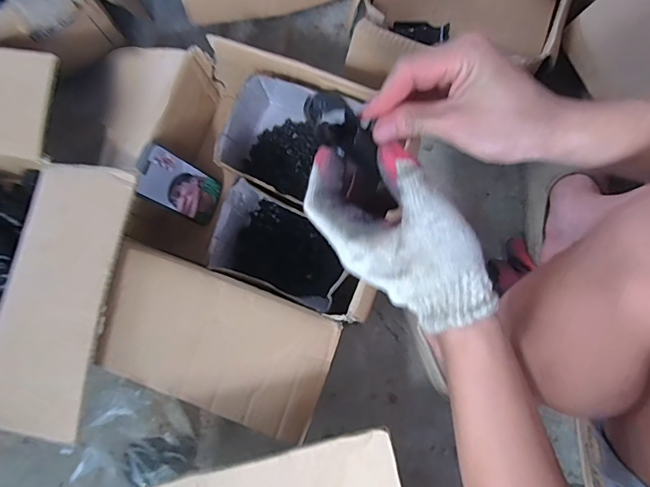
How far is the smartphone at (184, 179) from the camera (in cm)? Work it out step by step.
Edges: (137, 164), (217, 204)
Actual span across the line of sight: about 12.3 cm
Apparent span = sqrt((217 - 137)^2 + (204 - 164)^2) = 89 px
Focal length: about 450 px
Distance = focal length * actual span / apparent span = 450 * 12.3 / 89 = 62.2 cm
